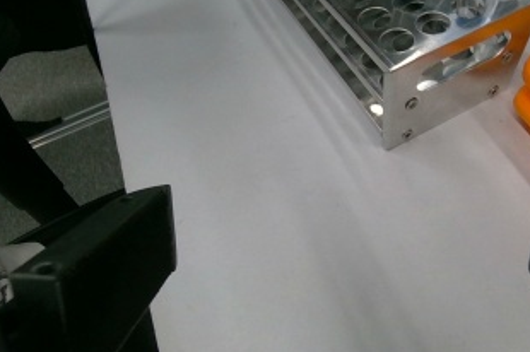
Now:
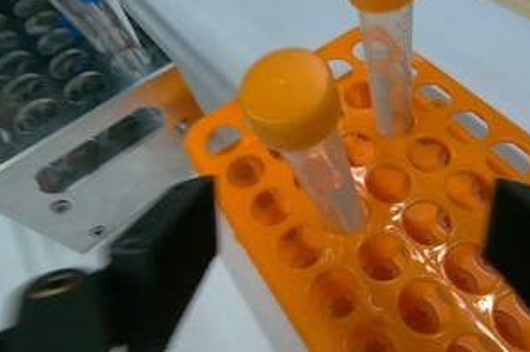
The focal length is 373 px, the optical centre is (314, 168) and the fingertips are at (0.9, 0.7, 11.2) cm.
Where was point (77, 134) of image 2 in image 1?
[464, 42]
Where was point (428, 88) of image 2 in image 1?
out of view
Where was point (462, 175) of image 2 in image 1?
out of view
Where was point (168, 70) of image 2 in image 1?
out of view
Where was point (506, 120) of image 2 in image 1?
out of view
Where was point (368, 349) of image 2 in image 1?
out of view
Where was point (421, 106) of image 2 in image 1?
out of view
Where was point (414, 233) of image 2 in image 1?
out of view
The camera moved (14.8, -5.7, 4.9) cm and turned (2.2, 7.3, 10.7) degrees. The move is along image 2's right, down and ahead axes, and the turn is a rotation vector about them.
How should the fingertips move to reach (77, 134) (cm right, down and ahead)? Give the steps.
Match in image 1: (464, 42)
Lens distortion: small
With the camera's turn undone = (464, 42) rotated by (-2.2, -7.3, -10.7) degrees = (387, 42)
Disparity in x = 387 − 77 = 310 px
Pixels from centre = 387 − 314 = 73 px
Depth = (focal length × move right − pixels from centre × move ahead) / disparity = (373 × 14.8 − 73 × 4.9) / 310 = (5520.4 − 357.7) / 310 = 5162.7 / 310 = 16.7 cm
Right of the camera = (x − centre x) × depth / focal length = (77 − 314) × 16.7 / 373 = -10.6 cm
Down from the camera = (y − centre y) × depth / focal length = (134 − 168) × 16.7 / 373 = -1.5 cm
From the fingertips = (right, down, depth) − fingertips = (-10.6, -1.5, 16.7) − (0.9, 0.7, 11.2) = (-11.5, -2.2, 5.5) cm
Between the fingers? no
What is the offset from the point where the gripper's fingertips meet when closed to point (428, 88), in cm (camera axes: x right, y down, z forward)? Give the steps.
Match in image 1: out of view, so can't triangulate
Depth by eye ≈ 18.3 cm
Right of the camera = (x − centre x) × depth / focal length = (428 − 314) × 18.3 / 373 = 5.6 cm
Down from the camera = (y − centre y) × depth / focal length = (88 − 168) × 18.3 / 373 = -3.9 cm
From the fingertips = (right, down, depth) − fingertips = (5.6, -3.9, 18.3) − (0.9, 0.7, 11.2) = (4.7, -4.6, 7.1) cm
Between the fingers? no
